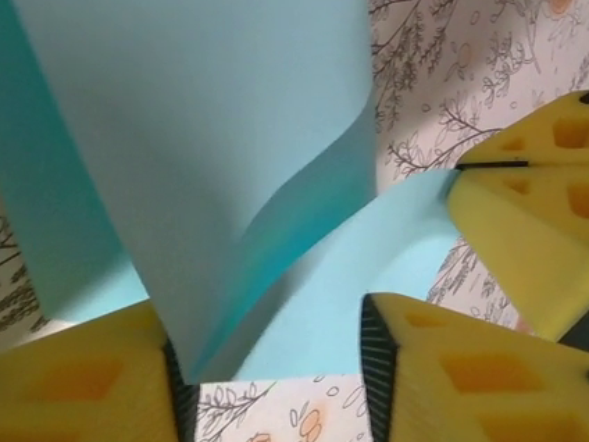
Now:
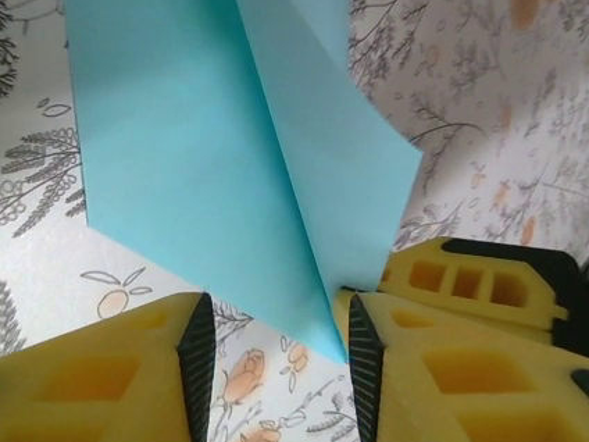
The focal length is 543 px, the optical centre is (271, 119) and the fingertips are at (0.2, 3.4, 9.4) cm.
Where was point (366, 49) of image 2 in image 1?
[389, 55]
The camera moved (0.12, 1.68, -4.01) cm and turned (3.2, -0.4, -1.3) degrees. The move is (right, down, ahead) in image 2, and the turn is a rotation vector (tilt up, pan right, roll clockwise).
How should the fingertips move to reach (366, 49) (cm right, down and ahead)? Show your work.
Match in image 1: (389, 55)
Lens distortion: small
Corrected for the turn = (389, 55) rotated by (-3.2, 0.4, 1.3) degrees = (393, 88)
Shift in y = 88 − 49 = 39 px
Pixels from centre = 88 − 119 = -31 px
Depth = (focal length × move down − pixels from centre × move ahead) / shift = (543 × 1.68 − (-31) × (-4.01)) / 39 = (912.24 − 124.31) / 39 = 787.93 / 39 = 20.2 cm
Right of the camera = (x − centre x) × depth / focal length = (366 − 271) × 20.2 / 543 = 3.5 cm
Down from the camera = (y − centre y) × depth / focal length = (49 − 119) × 20.2 / 543 = -2.6 cm
From the fingertips = (right, down, depth) − fingertips = (3.5, -2.6, 20.2) − (0.2, 3.4, 9.4) = (3.3, -6.0, 10.8) cm
If I closed now, would that point be between the fingertips? no
